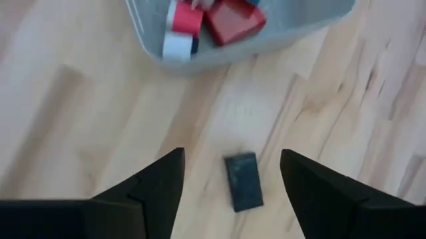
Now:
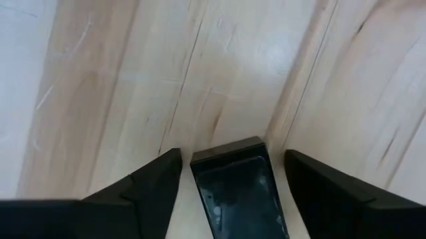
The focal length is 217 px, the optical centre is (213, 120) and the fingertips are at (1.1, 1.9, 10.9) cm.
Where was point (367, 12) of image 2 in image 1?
[299, 111]
